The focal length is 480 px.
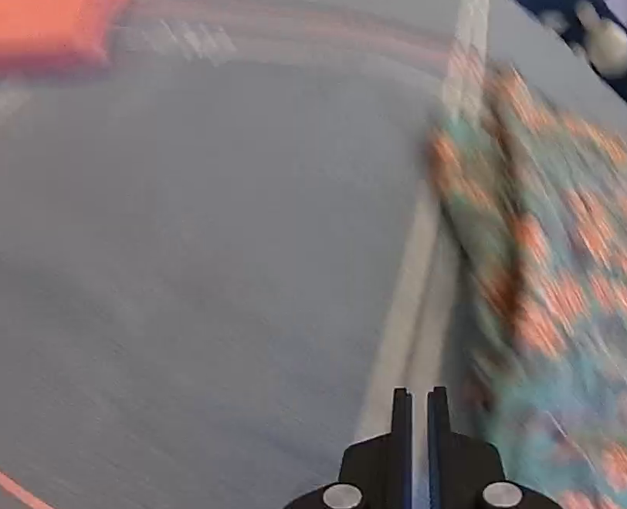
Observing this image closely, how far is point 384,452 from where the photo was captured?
88mm

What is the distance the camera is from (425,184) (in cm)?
21.5

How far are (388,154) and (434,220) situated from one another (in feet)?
0.152

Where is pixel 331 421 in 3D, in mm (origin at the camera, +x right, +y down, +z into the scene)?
(4, 52, 142)

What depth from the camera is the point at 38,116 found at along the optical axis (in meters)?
0.259

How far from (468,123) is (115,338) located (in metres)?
0.207

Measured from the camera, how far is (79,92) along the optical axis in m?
0.279

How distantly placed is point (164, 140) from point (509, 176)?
17.5 centimetres

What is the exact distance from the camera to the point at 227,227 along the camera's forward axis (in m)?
0.194

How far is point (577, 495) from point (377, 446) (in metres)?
0.108

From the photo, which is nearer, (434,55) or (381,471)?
(381,471)

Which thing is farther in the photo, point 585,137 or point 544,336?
point 585,137

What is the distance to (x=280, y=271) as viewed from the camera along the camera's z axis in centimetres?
18.0

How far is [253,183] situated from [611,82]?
19.18 inches

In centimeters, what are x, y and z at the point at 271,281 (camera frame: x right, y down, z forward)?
(-1.6, 1.0, 17.7)

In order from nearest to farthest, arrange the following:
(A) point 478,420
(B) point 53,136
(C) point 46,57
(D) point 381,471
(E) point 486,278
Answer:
(D) point 381,471
(A) point 478,420
(E) point 486,278
(B) point 53,136
(C) point 46,57

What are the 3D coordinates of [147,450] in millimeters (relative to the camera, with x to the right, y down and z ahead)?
(-55, 59, 133)

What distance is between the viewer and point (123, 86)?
0.923 ft

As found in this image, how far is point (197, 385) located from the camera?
14.9cm

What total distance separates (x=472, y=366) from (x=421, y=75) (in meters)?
0.195

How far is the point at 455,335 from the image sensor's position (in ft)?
0.555

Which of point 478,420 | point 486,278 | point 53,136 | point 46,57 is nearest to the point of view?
point 478,420

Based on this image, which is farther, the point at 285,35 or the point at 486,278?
the point at 285,35
